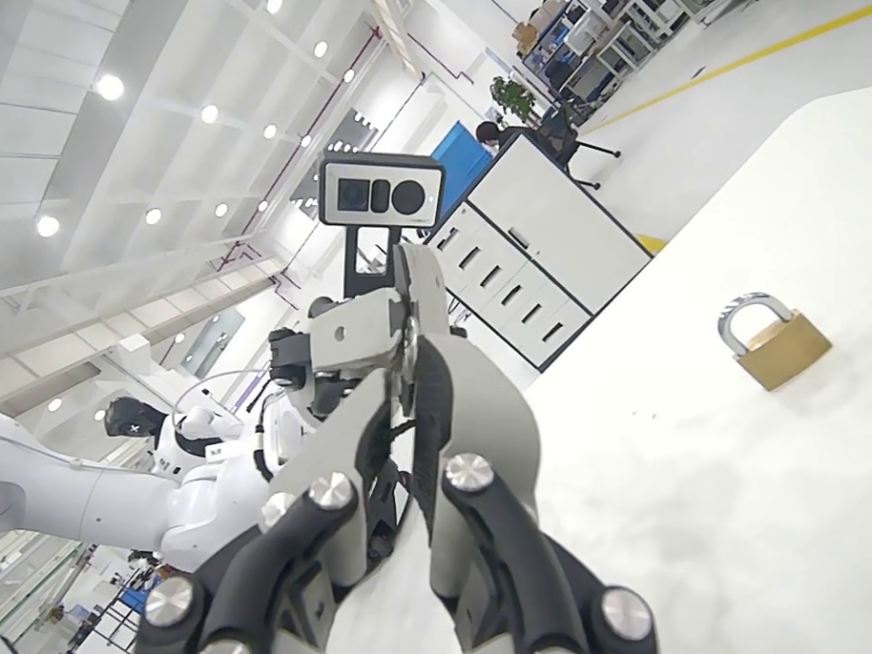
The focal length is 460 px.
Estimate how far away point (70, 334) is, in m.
4.911
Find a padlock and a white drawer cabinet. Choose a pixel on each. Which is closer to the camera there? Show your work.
Padlock: pixel (774, 342), depth ~ 26.7 cm
White drawer cabinet: pixel (522, 257), depth ~ 211.3 cm
Compare the depths: 26.7 < 211.3
Closer to the camera: padlock
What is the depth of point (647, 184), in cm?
293.6
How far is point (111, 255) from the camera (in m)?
4.747
